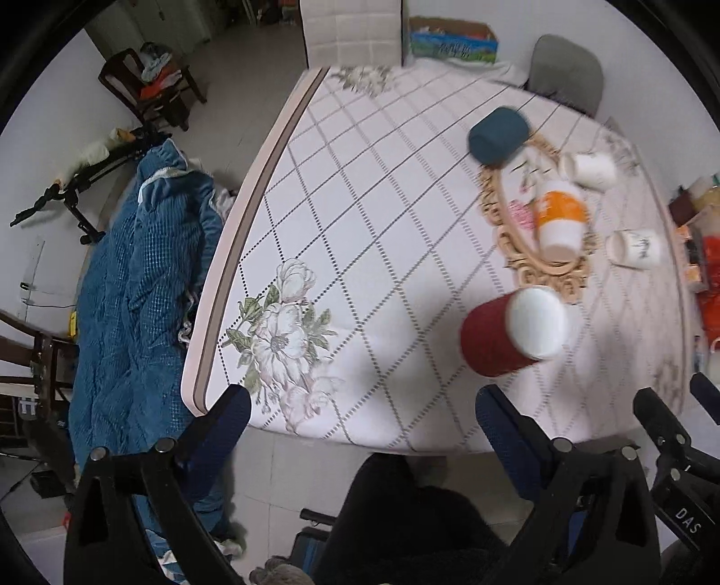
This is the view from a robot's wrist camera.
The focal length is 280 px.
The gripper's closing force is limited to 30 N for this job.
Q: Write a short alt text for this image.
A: Cups and containers scattered on a patterned table, seen from a gripper's camera.
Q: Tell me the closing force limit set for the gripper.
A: The closing force limit is 30 N.
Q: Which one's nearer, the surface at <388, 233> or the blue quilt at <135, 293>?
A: the surface at <388, 233>
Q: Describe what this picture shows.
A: A wide-angle view from above shows a table with a floral, diamond-patterned cover and several cups and containers on it, with black gripper parts along the bottom edge and blue fabric draped at the left.
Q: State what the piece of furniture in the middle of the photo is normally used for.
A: Holding meals and other items
